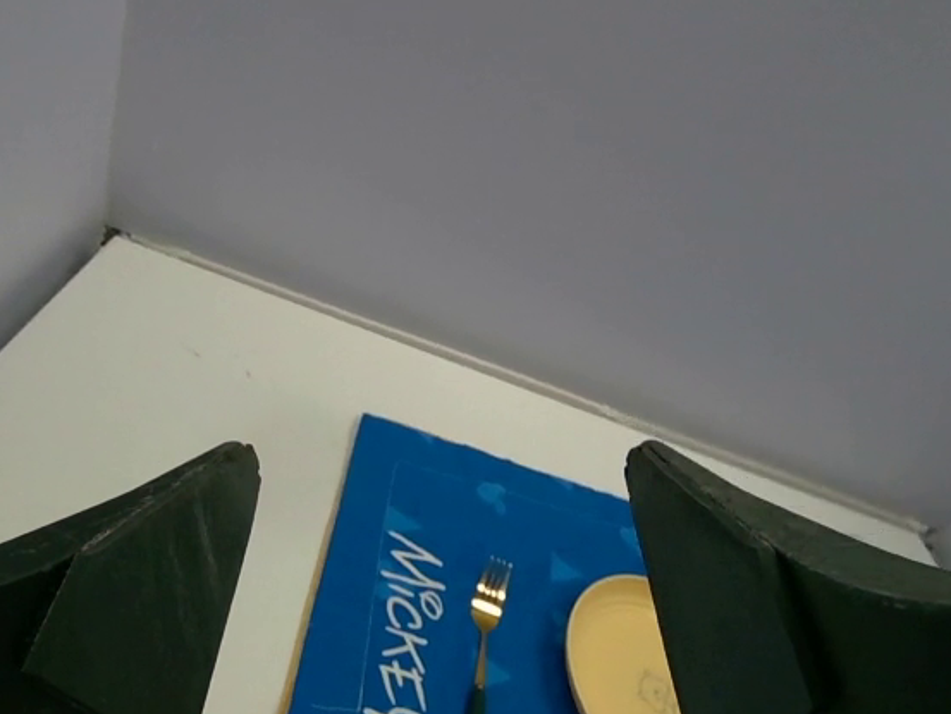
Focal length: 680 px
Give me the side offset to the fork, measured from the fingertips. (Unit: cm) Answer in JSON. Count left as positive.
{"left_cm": -2.2}
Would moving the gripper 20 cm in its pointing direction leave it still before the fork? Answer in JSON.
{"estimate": false}
